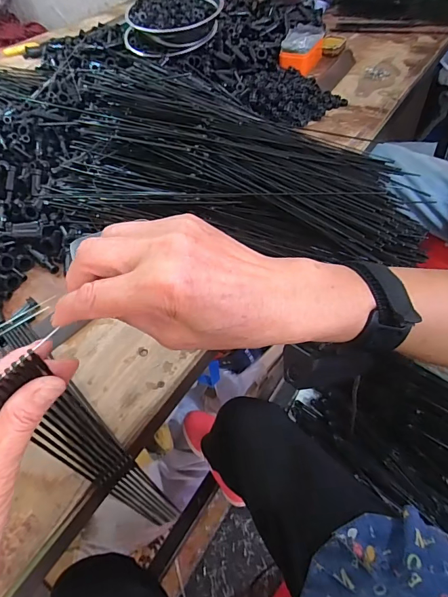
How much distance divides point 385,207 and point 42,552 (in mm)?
556

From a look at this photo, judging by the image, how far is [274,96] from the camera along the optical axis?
80.7cm

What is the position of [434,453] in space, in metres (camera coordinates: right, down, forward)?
(0.539, 0.395, 0.964)

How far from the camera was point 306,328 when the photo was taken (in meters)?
0.223

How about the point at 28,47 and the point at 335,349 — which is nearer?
the point at 335,349

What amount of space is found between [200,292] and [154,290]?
23mm

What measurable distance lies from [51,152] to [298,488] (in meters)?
0.697

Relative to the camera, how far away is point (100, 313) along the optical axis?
193 millimetres

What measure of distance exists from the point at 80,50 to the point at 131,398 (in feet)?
3.371

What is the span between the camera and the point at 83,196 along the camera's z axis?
605mm

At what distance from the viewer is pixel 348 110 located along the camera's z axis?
0.817 metres

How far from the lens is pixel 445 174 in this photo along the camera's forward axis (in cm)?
80.4

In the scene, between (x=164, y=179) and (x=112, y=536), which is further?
(x=112, y=536)

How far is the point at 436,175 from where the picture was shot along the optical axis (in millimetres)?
800

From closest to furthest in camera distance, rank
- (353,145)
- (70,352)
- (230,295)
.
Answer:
(230,295) → (70,352) → (353,145)

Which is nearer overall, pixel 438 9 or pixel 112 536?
pixel 112 536

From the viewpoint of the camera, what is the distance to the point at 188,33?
82.1 centimetres

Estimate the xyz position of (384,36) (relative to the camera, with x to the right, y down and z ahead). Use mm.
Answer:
(465, -757, 1071)

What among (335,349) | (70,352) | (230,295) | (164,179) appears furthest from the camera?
(164,179)

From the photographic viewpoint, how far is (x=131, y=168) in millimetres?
649

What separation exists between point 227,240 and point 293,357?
10.4 cm

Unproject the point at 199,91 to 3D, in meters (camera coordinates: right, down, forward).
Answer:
(-0.047, -0.400, 0.725)

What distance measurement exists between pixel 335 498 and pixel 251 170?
1.520 feet
